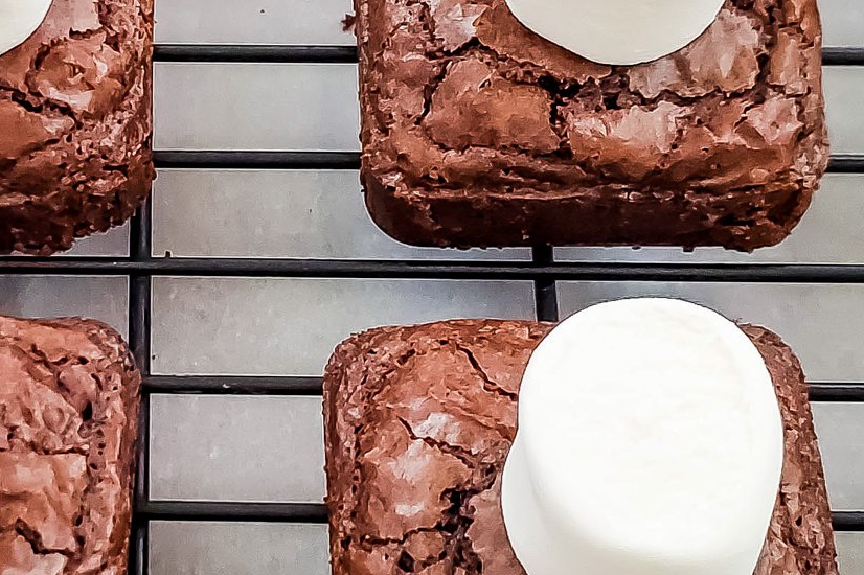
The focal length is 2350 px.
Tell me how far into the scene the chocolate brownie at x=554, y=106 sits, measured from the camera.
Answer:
27.0 centimeters
